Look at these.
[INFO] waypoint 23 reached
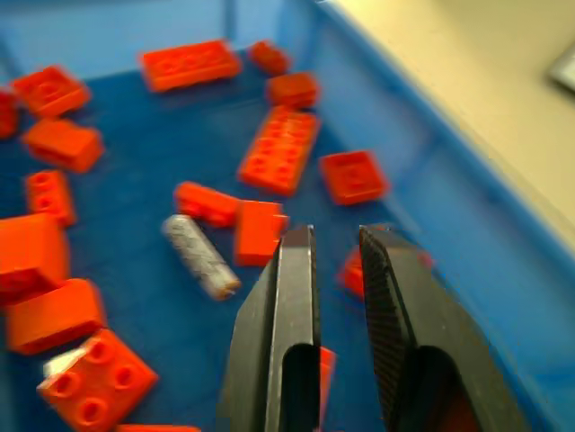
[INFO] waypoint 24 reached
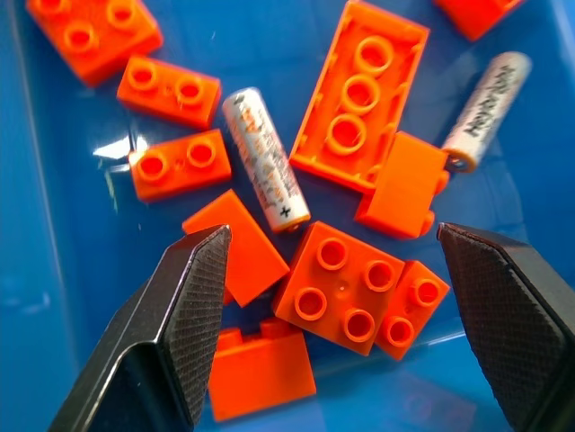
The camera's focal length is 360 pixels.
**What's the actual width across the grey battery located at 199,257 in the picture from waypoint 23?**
Roughly 17 mm

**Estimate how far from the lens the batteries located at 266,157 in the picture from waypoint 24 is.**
Roughly 122 mm

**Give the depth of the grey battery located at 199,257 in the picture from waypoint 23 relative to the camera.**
Roughly 171 mm

